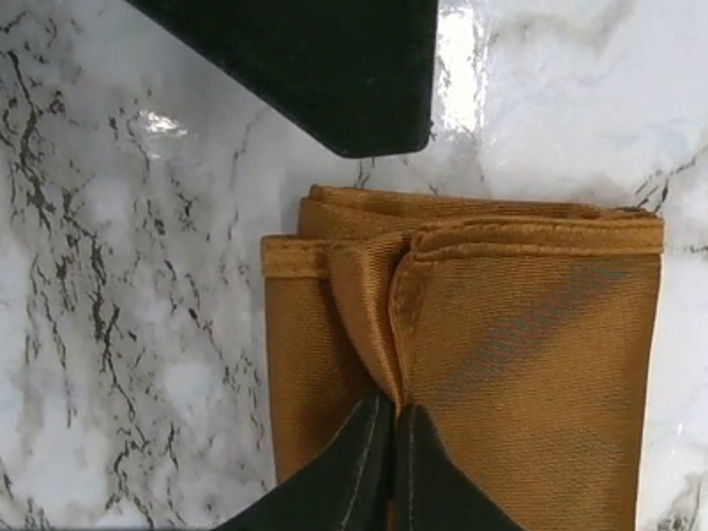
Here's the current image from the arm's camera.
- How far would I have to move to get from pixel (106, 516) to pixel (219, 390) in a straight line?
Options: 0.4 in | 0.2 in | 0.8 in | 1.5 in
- 1.5 in
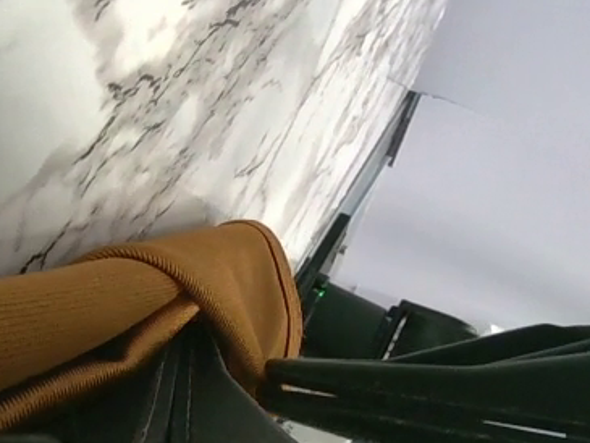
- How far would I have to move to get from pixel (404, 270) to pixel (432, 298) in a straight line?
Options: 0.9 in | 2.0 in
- 2.0 in
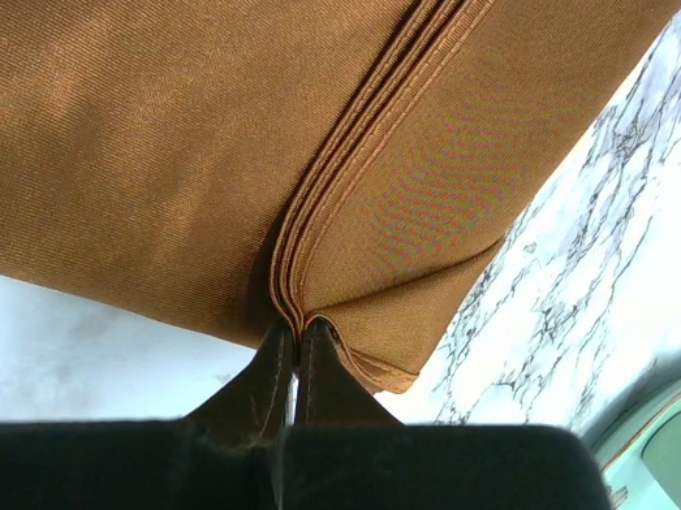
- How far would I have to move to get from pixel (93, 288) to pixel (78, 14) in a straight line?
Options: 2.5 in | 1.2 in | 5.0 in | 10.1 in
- 2.5 in
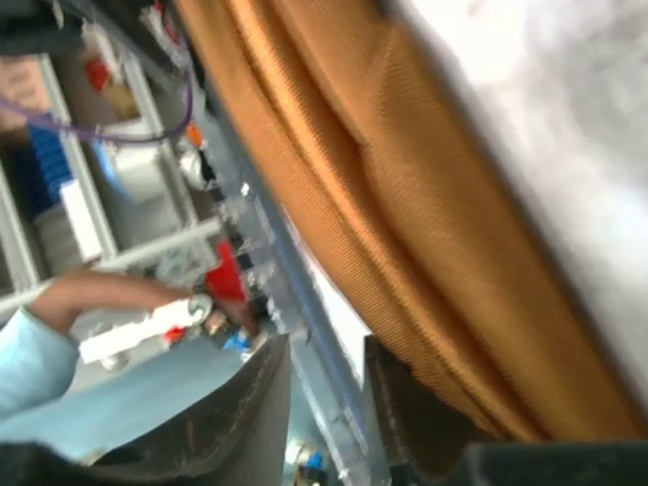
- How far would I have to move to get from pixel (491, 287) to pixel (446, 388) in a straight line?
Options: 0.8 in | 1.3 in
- 1.3 in
